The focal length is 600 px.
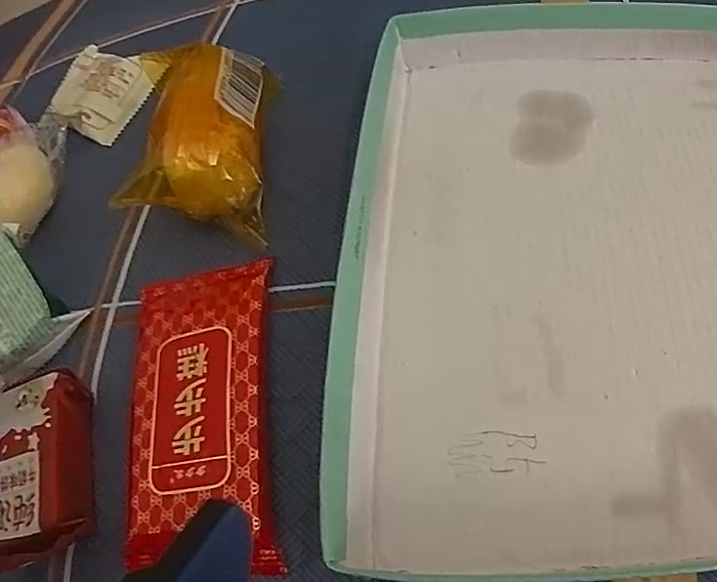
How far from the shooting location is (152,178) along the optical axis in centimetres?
22.9

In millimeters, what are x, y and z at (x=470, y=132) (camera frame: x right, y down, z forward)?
(46, -68, 246)

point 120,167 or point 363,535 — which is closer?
point 363,535

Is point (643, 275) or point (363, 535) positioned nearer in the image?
point (363, 535)

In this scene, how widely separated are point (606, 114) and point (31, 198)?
280 mm

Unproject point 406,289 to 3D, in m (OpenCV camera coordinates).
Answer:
(0.017, 0.000, 0.213)

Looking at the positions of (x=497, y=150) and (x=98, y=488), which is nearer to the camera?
(x=98, y=488)

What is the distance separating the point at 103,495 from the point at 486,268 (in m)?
0.168

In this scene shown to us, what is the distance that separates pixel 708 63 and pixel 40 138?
14.23 inches

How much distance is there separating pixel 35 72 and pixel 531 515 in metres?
0.482

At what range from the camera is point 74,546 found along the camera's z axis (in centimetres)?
19.8

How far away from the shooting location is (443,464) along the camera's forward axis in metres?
0.177

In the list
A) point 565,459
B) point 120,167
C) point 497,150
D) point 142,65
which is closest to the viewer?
point 565,459

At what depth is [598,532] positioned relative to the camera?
15.3 centimetres

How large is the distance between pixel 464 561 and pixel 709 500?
7.6cm

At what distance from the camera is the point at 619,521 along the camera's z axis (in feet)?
0.500

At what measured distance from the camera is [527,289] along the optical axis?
0.200 m

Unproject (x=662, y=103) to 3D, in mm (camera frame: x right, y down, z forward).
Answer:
(130, -86, 231)

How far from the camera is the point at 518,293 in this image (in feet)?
0.657

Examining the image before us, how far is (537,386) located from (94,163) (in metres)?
0.274

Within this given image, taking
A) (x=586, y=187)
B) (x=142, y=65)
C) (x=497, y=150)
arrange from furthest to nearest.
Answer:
(x=142, y=65), (x=497, y=150), (x=586, y=187)

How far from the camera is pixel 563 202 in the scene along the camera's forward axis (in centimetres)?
21.5

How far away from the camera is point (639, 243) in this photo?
0.198m
